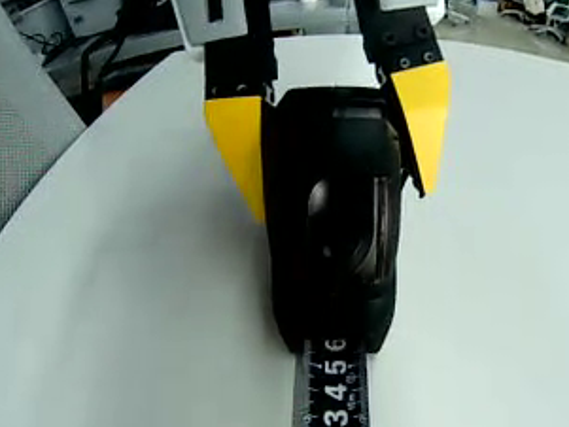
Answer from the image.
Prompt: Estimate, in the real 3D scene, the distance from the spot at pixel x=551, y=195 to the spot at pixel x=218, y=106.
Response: Straight line: 214 mm.

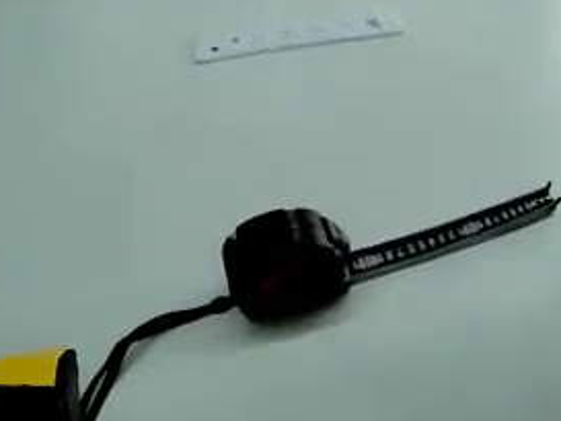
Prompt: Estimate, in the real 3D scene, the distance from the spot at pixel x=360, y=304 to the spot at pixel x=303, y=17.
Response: Straight line: 422 mm.

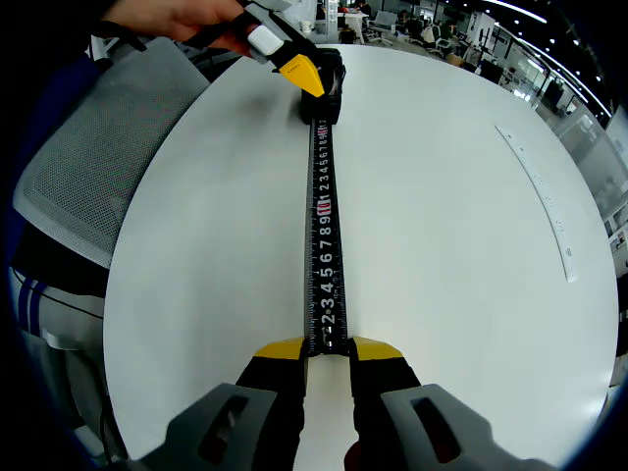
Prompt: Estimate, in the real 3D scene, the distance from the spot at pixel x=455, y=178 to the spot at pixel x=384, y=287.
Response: Straight line: 148 mm.

